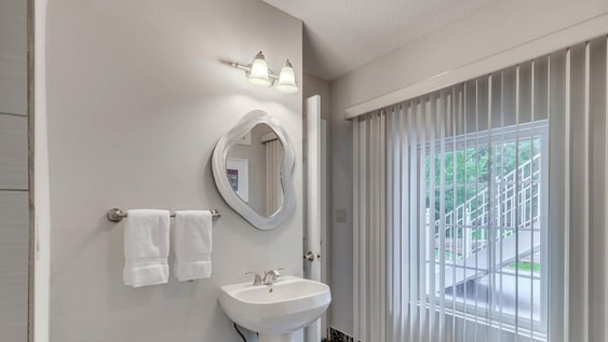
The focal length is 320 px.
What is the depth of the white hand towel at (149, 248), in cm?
140.6
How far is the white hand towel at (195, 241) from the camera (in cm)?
155.1
